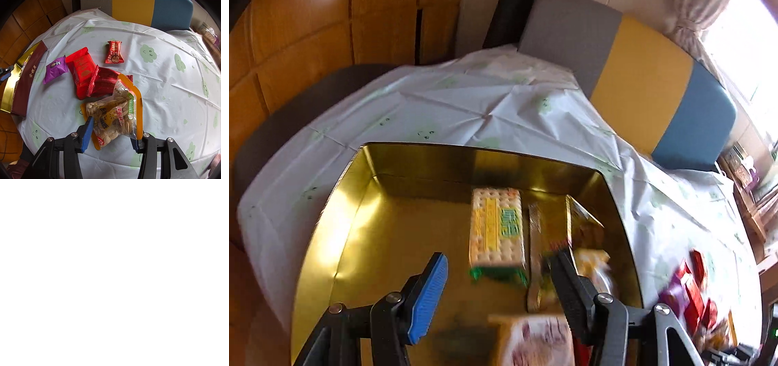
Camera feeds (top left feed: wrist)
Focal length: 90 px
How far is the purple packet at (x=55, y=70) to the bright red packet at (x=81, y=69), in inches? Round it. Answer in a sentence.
From the purple packet at (x=55, y=70) to the bright red packet at (x=81, y=69) it is 2 in.
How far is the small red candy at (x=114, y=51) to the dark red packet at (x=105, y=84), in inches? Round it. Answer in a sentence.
From the small red candy at (x=114, y=51) to the dark red packet at (x=105, y=84) it is 3 in.
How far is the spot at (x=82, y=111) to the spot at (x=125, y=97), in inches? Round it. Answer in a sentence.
From the spot at (x=82, y=111) to the spot at (x=125, y=97) it is 3 in.
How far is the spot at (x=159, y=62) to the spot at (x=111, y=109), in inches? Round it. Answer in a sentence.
From the spot at (x=159, y=62) to the spot at (x=111, y=109) it is 6 in.
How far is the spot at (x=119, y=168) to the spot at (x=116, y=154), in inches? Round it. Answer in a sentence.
From the spot at (x=119, y=168) to the spot at (x=116, y=154) it is 1 in.
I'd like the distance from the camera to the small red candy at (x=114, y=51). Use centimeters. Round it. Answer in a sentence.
The camera is separated from the small red candy at (x=114, y=51) by 16 cm.
